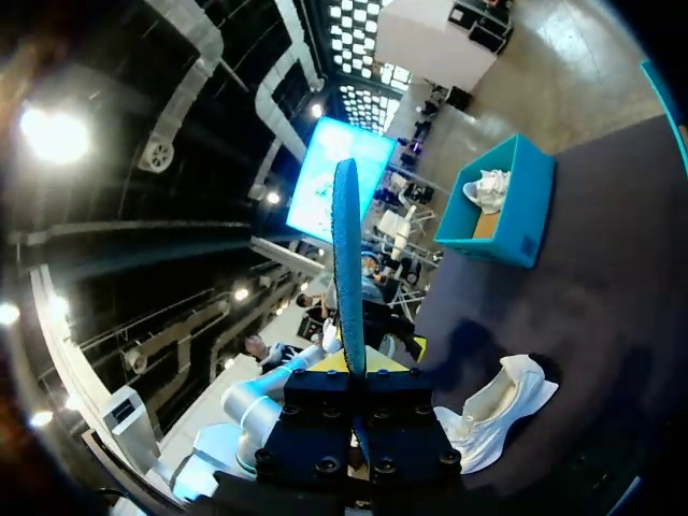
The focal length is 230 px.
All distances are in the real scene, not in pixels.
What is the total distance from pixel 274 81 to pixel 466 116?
14.637 feet

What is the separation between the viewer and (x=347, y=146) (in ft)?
5.162

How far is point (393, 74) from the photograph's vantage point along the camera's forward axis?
4762 millimetres

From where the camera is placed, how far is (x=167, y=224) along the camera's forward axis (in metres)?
3.241

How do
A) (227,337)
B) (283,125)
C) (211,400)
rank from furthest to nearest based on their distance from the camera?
(227,337) → (283,125) → (211,400)

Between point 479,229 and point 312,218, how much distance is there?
59.08 inches

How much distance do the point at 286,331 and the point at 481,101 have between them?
21.729 feet

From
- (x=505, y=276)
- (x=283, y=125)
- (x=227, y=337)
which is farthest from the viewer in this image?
(x=227, y=337)

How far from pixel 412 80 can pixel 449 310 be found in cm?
693.0

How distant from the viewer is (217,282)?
521.3 cm

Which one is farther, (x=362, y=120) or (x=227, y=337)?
(x=362, y=120)

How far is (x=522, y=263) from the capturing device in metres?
0.413

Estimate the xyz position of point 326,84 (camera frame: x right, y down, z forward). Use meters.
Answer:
(-1.018, -5.576, 5.334)

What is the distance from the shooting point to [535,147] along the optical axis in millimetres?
376

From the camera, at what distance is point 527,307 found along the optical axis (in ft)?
1.256

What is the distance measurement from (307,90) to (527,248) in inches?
277.30

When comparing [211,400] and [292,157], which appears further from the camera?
[292,157]

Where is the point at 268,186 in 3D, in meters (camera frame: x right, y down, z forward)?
(-2.545, -2.181, 5.727)

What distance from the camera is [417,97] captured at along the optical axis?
5132 mm

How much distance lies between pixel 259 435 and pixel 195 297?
218.74 inches

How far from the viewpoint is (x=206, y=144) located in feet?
11.018

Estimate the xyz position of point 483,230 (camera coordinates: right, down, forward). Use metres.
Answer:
(0.424, -0.116, 0.687)

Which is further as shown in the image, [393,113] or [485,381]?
[393,113]
